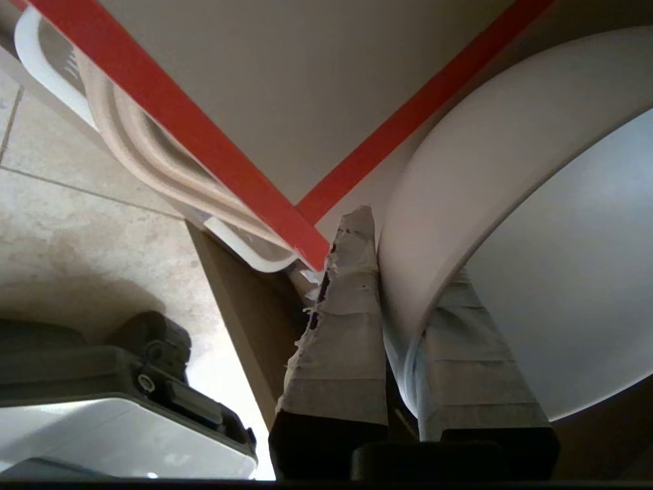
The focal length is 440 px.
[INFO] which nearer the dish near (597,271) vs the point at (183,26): The point at (183,26).
